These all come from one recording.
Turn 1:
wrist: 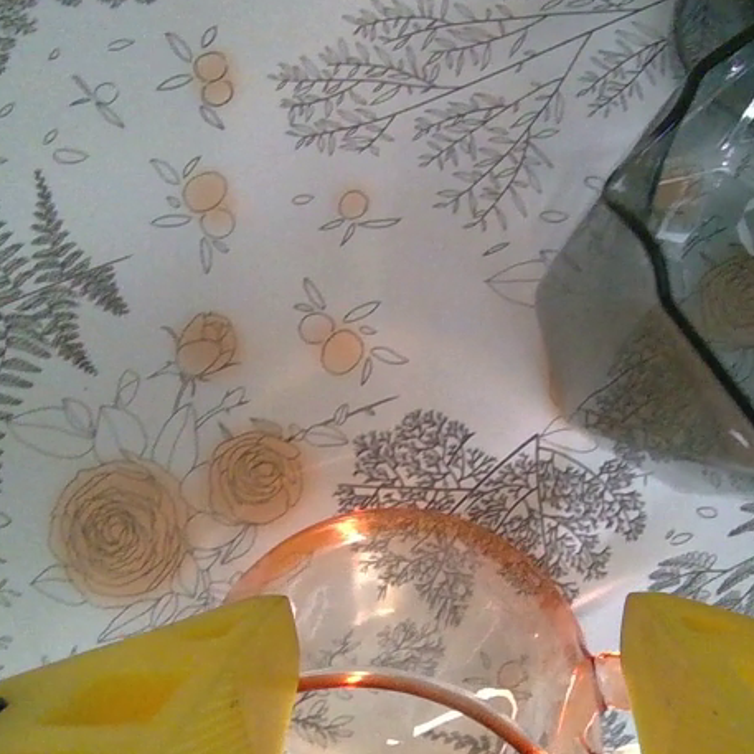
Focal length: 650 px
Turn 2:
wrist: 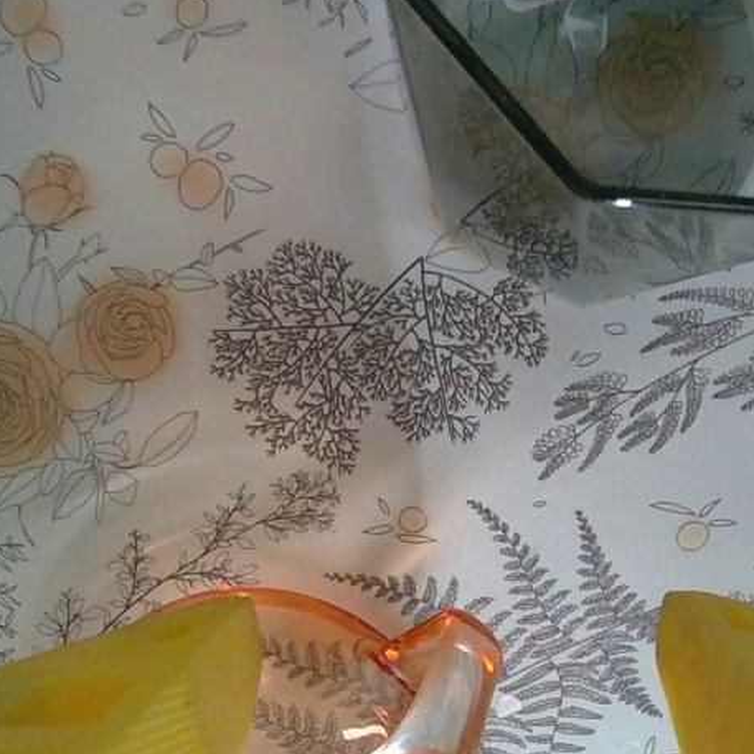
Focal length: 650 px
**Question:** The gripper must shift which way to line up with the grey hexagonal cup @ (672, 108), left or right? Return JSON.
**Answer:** {"value": "right"}

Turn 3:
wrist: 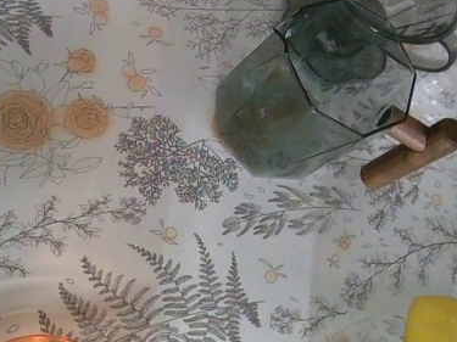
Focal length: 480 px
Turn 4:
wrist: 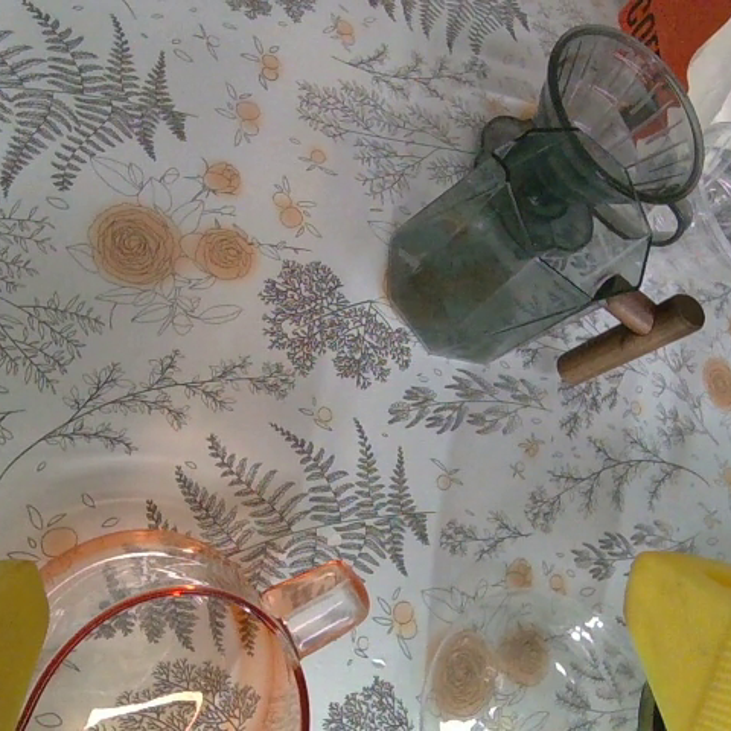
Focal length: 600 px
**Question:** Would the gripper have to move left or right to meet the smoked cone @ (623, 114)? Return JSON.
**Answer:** {"value": "right"}

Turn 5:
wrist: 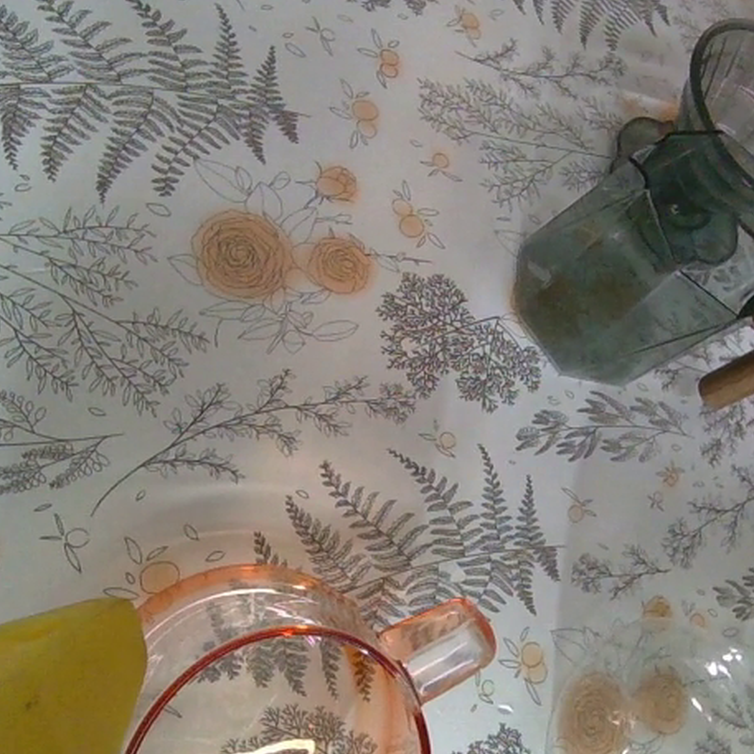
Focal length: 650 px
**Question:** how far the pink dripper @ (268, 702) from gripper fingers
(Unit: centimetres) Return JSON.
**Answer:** {"value_cm": 17.1}

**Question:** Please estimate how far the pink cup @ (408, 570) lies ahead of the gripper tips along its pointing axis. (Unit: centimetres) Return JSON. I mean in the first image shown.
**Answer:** {"value_cm": 7.0}

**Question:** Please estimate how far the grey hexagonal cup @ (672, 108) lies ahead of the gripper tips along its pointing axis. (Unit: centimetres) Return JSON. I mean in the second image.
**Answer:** {"value_cm": 10.3}

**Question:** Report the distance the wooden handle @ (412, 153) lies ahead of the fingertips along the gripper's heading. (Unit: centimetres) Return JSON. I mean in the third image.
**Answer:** {"value_cm": 19.0}

